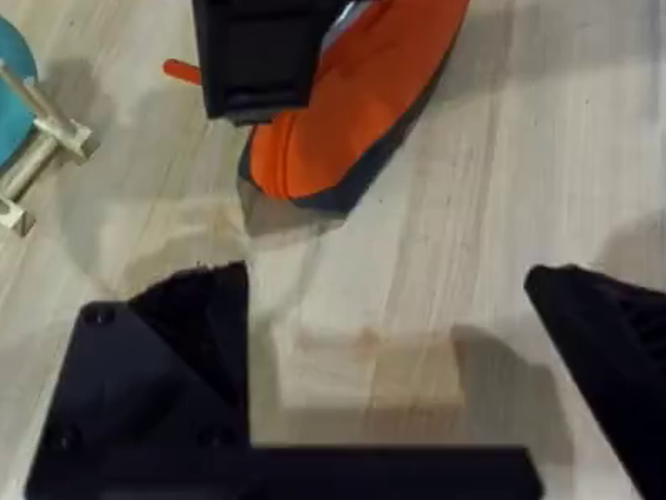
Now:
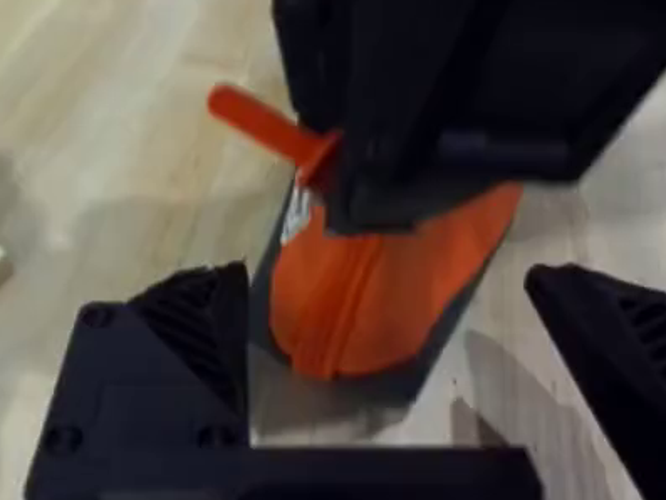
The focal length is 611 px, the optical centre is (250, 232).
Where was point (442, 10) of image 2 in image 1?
[203, 56]
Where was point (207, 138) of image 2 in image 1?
hidden
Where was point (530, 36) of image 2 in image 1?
[240, 60]
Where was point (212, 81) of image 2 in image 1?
out of view
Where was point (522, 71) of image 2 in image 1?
[245, 70]
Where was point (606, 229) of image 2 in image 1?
[521, 84]
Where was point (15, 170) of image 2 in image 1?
[93, 71]
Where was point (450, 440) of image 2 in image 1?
[370, 237]
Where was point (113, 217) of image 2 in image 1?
[159, 101]
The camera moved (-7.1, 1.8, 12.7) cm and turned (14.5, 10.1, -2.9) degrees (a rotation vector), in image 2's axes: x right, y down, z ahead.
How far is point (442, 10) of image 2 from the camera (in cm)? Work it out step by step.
Match in image 1: (203, 56)
Lens distortion: small
Corrected for the turn = (203, 56) rotated by (-14.5, -10.1, 2.9) degrees = (101, 208)
Shift in x = 101 - 442 = -341 px
Pixels from centre = 101 - 250 = -149 px
Depth = (focal length * move right - pixels from centre * move ahead) / shift = (611 * (-7.1) - (-149) * 12.7) / (-341) = (-4338.1 - (-1892.3)) / (-341) = -2445.8 / (-341) = 7.2 cm
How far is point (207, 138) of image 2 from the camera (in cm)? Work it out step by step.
Match in image 1: hidden, so can't triangulate
Depth by eye: about 32.4 cm
